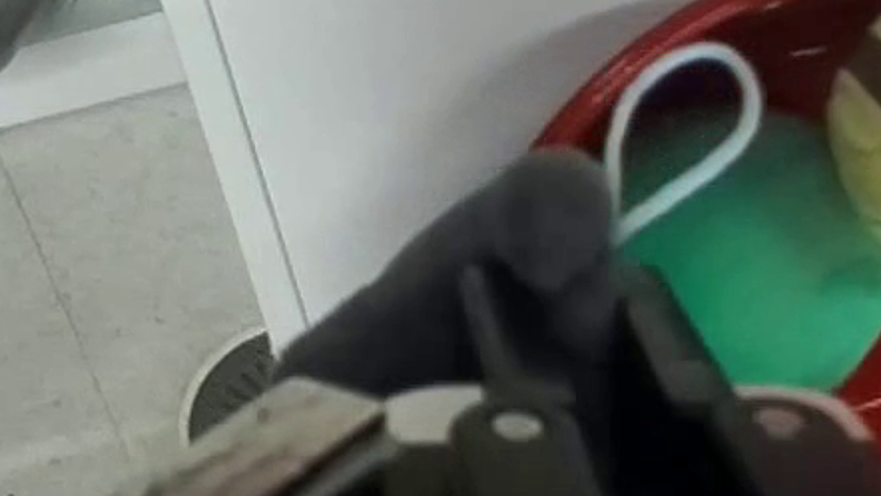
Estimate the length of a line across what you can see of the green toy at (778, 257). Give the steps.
Real span ≈ 5.5 cm
Opposite edges: (668, 131), (864, 356)
Span in pixels = √((864 - 668)² + (356 - 131)²) = 298 px
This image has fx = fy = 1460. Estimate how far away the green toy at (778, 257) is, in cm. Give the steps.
Depth = focal length · real span / span in pixels = 1460 · 5.5 / 298 = 26.9 cm
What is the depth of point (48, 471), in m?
1.30
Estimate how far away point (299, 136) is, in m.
0.31
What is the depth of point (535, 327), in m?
0.15
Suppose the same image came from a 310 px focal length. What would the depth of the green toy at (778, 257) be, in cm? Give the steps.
Depth = focal length · real span / span in pixels = 310 · 5.5 / 298 = 5.7 cm
